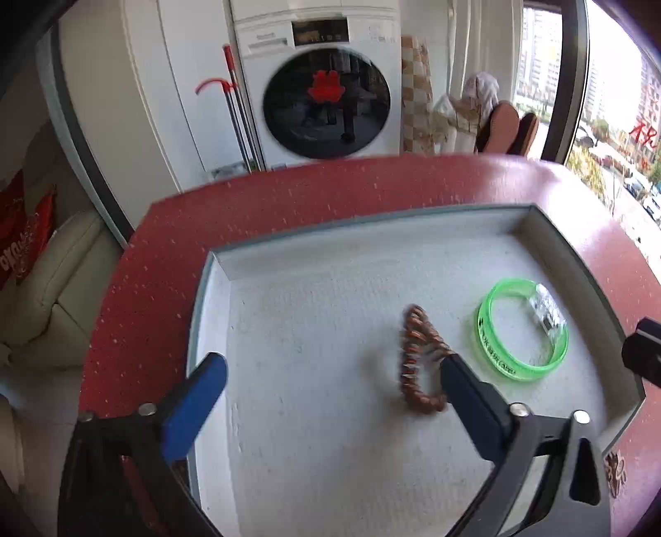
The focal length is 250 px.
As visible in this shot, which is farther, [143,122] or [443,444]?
[143,122]

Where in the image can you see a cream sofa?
(53,298)

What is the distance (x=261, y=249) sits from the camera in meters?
0.177

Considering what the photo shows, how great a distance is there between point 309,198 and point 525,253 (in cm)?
22.7

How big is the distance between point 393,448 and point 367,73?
1.072 metres

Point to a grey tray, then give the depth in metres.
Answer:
(223, 264), 0.179 metres

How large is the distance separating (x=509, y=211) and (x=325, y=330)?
19.2 centimetres

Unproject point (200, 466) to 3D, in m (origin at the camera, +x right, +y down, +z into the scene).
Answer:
(-0.066, 0.091, 0.090)

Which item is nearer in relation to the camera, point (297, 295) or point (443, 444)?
point (443, 444)

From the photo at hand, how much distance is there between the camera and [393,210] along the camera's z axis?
240 millimetres

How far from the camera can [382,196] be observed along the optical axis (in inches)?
10.09

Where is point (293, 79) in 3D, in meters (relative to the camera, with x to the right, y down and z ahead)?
(-0.146, -0.738, 0.701)

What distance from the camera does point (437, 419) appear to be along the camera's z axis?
0.119 meters

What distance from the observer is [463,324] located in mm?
153

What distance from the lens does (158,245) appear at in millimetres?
247

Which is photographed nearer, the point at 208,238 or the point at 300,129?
the point at 208,238

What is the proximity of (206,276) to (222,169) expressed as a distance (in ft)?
3.346

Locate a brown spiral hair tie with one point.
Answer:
(413,358)

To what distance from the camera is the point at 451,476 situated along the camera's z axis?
0.097 m

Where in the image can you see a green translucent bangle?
[523, 328]

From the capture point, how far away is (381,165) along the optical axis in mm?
299
